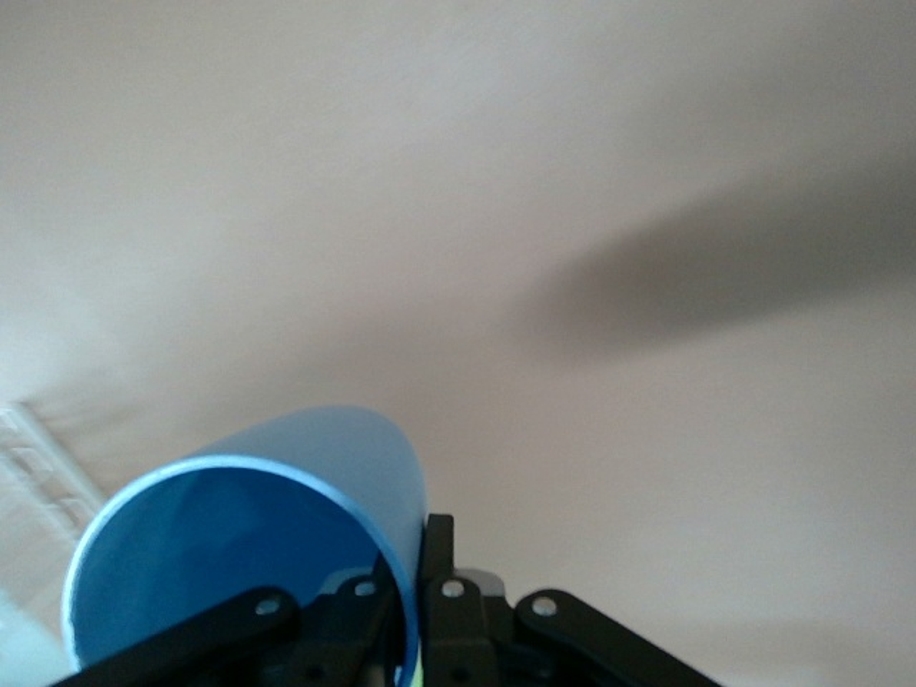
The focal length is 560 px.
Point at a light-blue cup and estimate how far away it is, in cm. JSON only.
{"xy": [291, 504], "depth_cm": 19.4}
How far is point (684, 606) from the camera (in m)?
0.480
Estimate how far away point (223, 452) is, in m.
0.120
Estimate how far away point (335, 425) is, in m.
0.170
